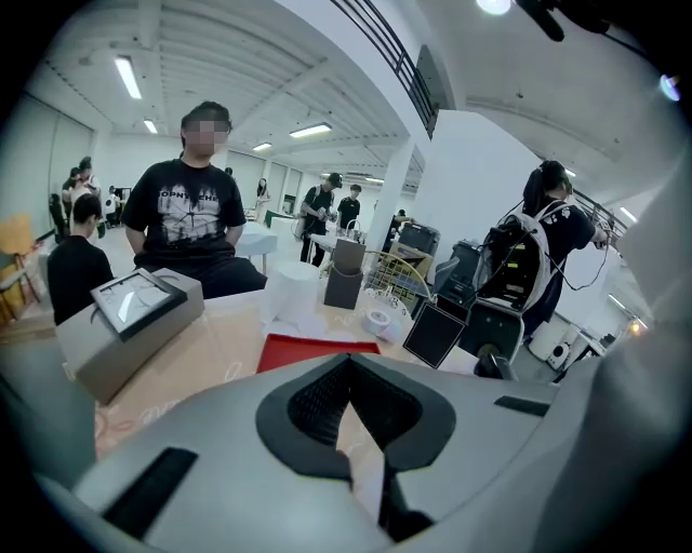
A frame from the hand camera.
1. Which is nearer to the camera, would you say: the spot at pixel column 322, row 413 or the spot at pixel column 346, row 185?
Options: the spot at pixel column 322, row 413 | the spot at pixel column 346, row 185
the spot at pixel column 322, row 413
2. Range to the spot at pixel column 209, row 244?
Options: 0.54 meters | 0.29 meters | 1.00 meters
0.54 meters
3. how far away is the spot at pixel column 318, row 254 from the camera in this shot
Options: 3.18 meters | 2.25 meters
2.25 meters
